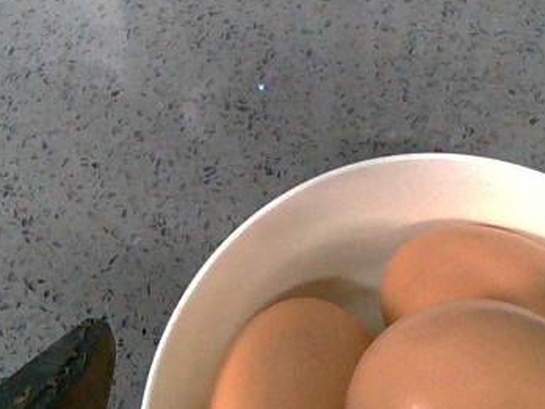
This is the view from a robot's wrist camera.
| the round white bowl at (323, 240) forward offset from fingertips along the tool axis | 4.1 cm. |
